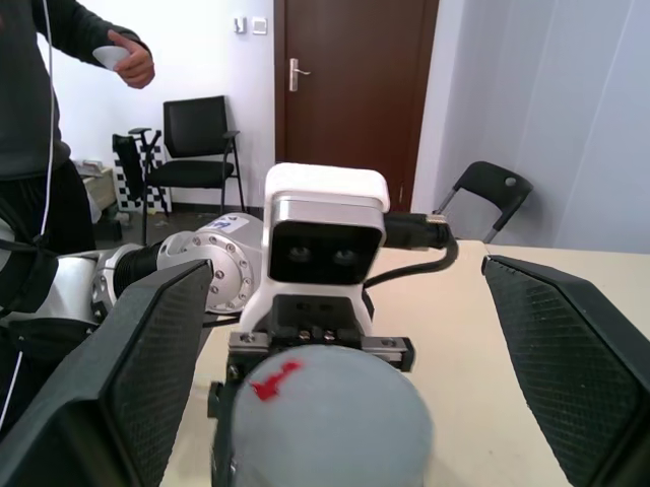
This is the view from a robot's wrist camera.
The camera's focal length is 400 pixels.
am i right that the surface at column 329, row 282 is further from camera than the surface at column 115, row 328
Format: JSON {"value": true}
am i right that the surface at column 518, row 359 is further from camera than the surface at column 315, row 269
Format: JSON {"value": false}
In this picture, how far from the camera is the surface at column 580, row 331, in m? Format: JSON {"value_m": 0.066}
